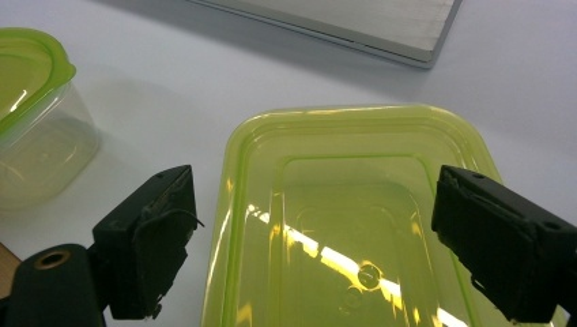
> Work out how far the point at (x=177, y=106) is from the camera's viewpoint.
Its depth is about 22.1 centimetres.
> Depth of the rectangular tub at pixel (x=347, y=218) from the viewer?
The depth is 16.5 centimetres.
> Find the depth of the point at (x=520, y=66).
It's about 22.1 centimetres away.
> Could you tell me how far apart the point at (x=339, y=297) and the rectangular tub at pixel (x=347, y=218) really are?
Somewhere around 4.2 centimetres.
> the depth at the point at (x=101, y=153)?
Estimated at 20.1 centimetres.
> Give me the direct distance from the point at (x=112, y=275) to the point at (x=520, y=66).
roughly 28.3 centimetres
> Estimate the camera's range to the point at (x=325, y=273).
About 15.0 centimetres.
